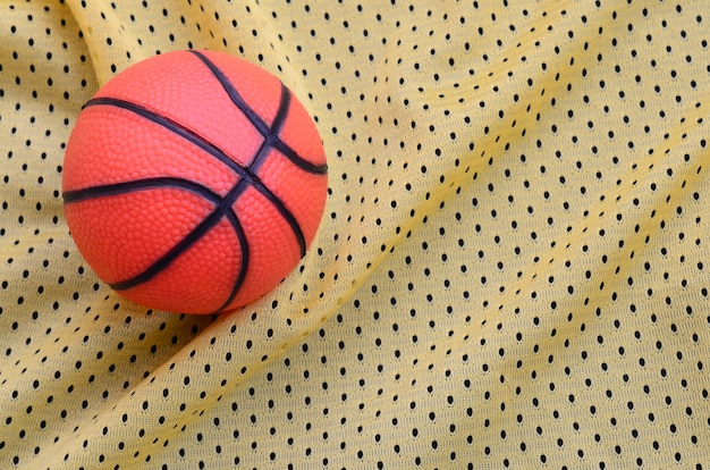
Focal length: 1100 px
What's the grasp width for the orange rubber basketball seen at column 194, row 182? -> 75 mm
How far is the orange rubber basketball seen at column 194, row 182 from me, looking through this camera? -> 304 mm
